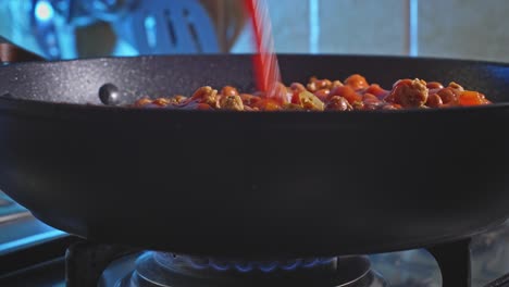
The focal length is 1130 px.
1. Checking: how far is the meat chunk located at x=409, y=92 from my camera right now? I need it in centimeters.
About 57.7 cm.
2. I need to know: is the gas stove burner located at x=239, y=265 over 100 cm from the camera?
No
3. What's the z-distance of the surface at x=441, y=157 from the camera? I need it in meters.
0.467 m from the camera.
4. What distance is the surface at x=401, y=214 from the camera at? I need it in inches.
18.9 in or so.
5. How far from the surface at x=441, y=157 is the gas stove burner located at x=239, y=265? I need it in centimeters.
14.0 cm
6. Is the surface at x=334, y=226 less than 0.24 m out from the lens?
No
